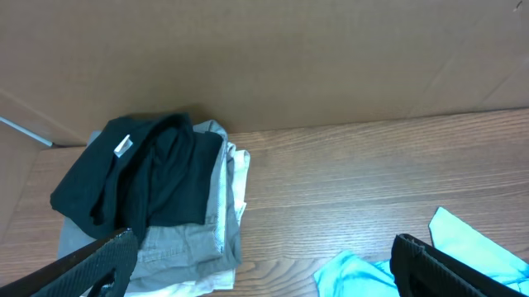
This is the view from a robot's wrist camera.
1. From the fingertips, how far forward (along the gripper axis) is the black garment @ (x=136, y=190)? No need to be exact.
23 cm
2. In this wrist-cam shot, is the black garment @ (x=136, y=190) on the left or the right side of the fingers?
left
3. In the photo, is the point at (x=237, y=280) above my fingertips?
no
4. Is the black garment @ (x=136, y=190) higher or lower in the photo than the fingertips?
higher
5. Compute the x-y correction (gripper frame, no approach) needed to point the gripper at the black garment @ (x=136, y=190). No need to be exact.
left 18 cm, down 14 cm
